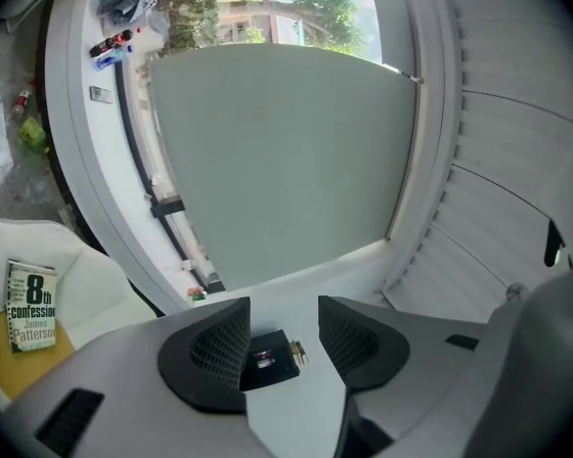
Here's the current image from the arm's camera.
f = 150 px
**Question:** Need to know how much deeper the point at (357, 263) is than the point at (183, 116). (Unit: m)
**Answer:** 0.99

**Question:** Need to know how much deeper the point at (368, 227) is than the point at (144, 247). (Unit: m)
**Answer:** 0.82

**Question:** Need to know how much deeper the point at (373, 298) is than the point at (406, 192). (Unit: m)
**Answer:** 0.81

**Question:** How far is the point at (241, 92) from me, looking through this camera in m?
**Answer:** 0.59

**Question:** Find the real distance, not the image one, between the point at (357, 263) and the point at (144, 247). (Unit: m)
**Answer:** 1.79

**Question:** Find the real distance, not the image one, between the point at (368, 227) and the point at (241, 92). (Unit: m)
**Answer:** 1.56

